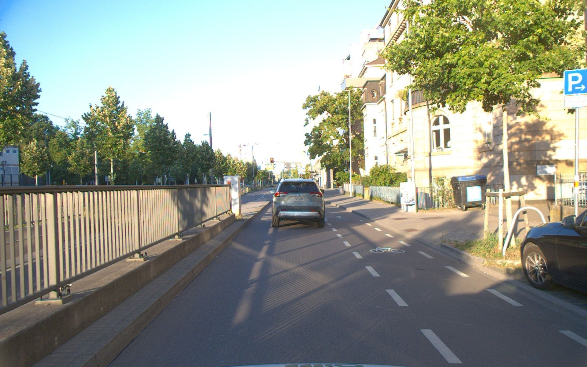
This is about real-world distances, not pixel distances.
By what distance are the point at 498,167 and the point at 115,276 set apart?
20.4 metres

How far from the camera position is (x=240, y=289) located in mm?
7367

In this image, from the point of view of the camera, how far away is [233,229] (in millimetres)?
15281

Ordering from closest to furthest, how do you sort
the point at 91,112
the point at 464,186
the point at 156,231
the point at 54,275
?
the point at 54,275, the point at 156,231, the point at 464,186, the point at 91,112

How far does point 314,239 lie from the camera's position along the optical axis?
46.5ft

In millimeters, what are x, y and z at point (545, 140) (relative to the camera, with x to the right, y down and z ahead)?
(10589, -1628, 21105)

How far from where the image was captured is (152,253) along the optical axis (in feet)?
25.7

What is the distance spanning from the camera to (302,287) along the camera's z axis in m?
7.48

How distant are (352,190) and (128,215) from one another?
45.1 m

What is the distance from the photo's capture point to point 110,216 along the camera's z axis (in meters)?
5.88

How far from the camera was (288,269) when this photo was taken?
9024mm

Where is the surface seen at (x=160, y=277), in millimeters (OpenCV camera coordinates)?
(-2047, 1376, 7329)

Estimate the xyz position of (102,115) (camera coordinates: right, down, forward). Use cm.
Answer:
(-1005, -317, 2539)

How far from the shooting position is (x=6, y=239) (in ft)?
12.3

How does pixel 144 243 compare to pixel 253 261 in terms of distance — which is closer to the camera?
pixel 144 243

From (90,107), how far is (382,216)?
1608 centimetres

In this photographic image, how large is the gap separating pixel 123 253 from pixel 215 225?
7.07 m

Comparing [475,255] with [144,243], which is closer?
[144,243]

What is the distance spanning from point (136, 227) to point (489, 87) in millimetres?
6800

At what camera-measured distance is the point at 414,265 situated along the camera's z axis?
9520 mm

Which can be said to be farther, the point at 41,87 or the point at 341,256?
the point at 41,87

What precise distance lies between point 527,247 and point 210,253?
5850mm

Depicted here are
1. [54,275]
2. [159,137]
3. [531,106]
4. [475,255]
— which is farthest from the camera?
[159,137]
